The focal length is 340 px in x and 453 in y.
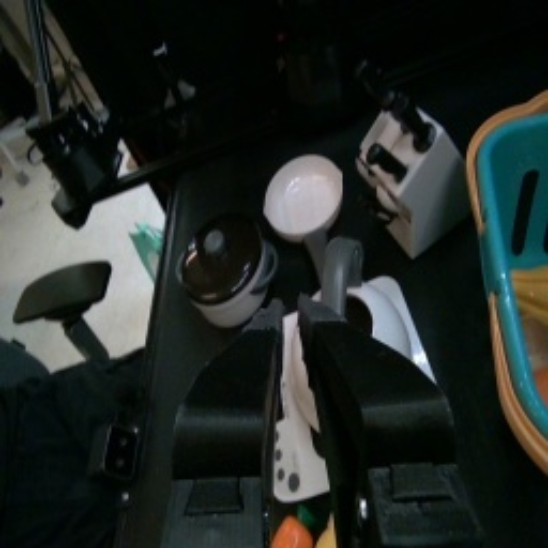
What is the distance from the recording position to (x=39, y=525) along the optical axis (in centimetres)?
46.1

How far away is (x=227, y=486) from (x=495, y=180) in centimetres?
37.0

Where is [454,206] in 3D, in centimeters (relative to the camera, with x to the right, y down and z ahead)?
(21.8, -6.1, 40.7)

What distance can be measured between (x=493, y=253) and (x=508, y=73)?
1.448ft

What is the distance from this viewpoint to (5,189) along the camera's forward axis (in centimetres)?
249.8

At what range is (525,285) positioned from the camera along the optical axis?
13.00 inches

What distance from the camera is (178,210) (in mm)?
626

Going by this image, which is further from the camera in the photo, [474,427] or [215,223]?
[215,223]

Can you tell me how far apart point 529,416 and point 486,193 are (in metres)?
0.14

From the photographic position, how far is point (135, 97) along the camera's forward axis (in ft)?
2.51

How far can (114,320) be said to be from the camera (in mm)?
1518

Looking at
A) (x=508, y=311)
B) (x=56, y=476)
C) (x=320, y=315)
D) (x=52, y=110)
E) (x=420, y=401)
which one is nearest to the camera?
(x=420, y=401)

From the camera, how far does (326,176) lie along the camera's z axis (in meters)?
0.53

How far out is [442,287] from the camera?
0.40m

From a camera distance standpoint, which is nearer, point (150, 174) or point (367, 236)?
point (367, 236)

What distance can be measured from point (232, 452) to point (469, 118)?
0.60m

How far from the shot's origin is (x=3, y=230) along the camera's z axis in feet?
7.25

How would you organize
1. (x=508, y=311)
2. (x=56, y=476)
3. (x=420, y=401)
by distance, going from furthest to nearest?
(x=56, y=476) > (x=508, y=311) > (x=420, y=401)

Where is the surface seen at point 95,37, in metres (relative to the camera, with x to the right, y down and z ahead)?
(-0.361, -0.353, 0.665)

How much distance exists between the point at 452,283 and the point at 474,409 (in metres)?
0.12

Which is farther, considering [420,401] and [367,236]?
[367,236]

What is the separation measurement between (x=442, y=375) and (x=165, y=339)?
1.195 ft

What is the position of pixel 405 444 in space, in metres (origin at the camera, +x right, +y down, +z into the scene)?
(0.028, 0.027, 0.071)
